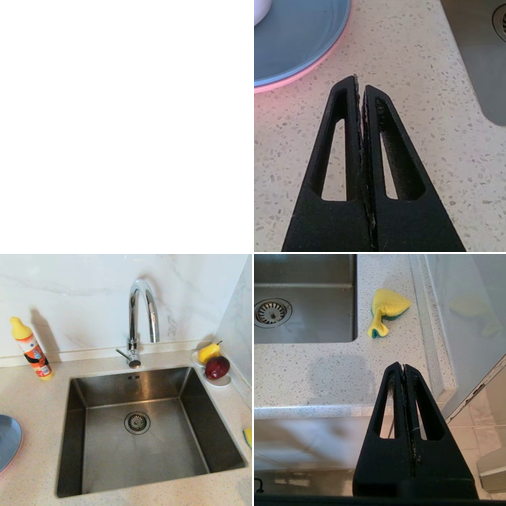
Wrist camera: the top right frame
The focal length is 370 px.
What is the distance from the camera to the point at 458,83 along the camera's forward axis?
0.329 metres

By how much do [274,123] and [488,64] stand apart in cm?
42.0

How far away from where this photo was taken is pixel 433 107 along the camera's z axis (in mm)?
316

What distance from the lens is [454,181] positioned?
29.0 cm

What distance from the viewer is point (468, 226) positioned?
0.277 metres

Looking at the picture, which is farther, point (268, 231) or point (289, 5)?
point (289, 5)

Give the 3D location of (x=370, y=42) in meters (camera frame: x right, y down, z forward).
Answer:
(-0.010, -0.078, 0.340)

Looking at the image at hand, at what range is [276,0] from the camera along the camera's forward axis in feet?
1.132

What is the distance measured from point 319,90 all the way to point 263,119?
5.4cm

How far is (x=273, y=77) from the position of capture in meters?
0.275

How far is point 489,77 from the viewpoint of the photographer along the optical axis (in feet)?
1.980

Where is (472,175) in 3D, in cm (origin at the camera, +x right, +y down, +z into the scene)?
(6.8, 3.7, 29.4)

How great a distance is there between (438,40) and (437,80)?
44 mm

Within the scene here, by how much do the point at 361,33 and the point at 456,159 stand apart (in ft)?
0.469

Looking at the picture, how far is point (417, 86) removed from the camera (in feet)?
1.059

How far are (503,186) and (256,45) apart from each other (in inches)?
9.25

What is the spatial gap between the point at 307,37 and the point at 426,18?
11.8 cm

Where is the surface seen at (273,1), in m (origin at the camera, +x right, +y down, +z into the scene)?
(-0.105, -0.123, 0.344)

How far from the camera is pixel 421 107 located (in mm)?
314
